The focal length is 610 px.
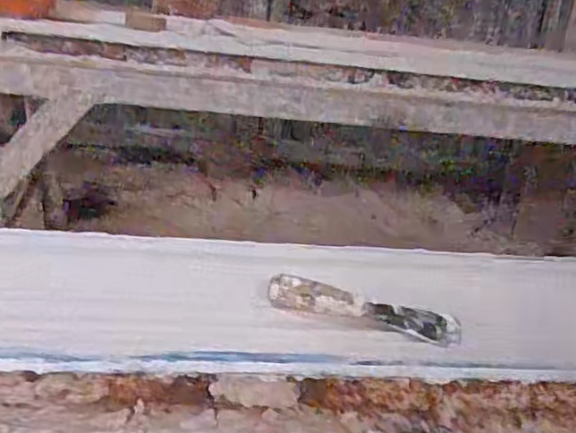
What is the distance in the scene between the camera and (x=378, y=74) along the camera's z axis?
1.41 metres

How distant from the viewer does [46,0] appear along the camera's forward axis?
1.28 m

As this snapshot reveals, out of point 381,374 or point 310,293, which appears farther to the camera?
point 310,293

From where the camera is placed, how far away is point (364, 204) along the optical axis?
7.790 feet

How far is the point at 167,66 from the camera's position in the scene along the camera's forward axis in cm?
136.1

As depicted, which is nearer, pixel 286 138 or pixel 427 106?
pixel 427 106

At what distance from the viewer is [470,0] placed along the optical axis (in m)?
2.29

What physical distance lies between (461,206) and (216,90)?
3.987 feet

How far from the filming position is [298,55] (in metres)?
1.41

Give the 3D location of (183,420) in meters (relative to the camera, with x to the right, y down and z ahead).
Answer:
(-0.087, 0.170, 0.515)

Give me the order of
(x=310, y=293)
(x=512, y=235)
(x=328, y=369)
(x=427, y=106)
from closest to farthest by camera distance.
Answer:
(x=328, y=369), (x=310, y=293), (x=427, y=106), (x=512, y=235)

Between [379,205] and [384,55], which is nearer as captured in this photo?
[384,55]

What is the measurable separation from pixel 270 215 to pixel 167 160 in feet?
1.47

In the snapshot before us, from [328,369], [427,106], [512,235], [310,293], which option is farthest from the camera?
[512,235]

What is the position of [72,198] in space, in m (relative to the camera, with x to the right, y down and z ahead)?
(-0.777, -0.066, 2.208)

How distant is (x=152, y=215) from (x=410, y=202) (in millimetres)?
981

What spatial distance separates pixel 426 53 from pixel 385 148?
80.8cm

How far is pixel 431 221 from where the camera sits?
2.33 m

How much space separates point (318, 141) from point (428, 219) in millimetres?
512

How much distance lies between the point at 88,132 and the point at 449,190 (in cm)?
130.2

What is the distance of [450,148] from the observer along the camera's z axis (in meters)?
2.22

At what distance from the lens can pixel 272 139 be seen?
228.6 centimetres

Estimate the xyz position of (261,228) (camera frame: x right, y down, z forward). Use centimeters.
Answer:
(-10.4, 4.7, 241.0)
